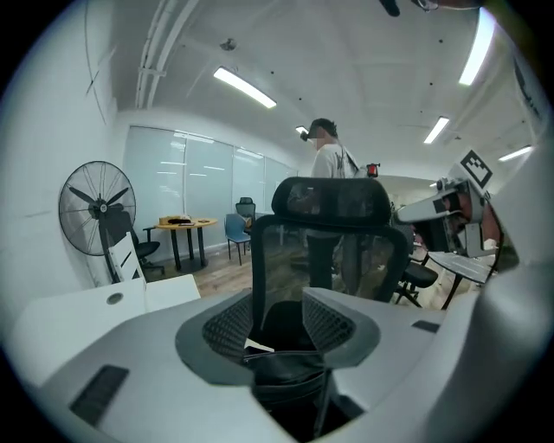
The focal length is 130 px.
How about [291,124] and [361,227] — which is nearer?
[361,227]

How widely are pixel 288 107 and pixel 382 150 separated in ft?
11.139

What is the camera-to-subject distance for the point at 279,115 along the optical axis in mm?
3239

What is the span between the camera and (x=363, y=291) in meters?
0.372

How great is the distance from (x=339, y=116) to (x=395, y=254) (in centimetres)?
467.4

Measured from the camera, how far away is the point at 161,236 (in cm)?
201.3

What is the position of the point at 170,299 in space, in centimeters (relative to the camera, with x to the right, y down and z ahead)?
(-74.8, 54.7, 69.4)

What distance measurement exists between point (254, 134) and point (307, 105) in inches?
69.33

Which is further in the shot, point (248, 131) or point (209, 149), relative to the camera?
point (248, 131)

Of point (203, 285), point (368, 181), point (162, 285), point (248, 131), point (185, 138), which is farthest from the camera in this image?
point (248, 131)

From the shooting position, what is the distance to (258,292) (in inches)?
19.80

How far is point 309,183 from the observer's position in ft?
1.463

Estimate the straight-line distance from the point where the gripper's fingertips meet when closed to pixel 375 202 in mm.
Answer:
375

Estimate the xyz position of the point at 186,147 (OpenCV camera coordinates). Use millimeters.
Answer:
(-1841, -1543, 2143)

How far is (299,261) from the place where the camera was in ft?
1.468

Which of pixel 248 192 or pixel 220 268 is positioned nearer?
pixel 220 268

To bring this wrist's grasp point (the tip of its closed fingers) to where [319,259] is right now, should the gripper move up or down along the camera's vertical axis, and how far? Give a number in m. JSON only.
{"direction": "down", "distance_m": 0.071}

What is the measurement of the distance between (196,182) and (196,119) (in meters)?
1.429

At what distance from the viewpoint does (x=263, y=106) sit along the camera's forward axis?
2.852 metres

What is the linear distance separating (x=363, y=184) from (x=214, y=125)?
3.476 meters

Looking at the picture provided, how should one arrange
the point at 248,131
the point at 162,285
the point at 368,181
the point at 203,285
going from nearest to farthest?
the point at 368,181 < the point at 162,285 < the point at 203,285 < the point at 248,131

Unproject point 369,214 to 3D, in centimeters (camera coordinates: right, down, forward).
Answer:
(27.6, -2.6, 34.2)

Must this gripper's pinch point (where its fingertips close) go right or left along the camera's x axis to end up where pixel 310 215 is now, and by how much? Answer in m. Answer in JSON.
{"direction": "right", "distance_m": 0.105}

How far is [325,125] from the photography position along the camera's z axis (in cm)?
79.6

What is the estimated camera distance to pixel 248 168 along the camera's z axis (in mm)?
3484

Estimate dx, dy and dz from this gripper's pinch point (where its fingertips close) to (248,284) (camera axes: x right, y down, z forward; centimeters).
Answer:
(-41.5, 82.4, 162.7)

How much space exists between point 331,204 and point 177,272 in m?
2.465
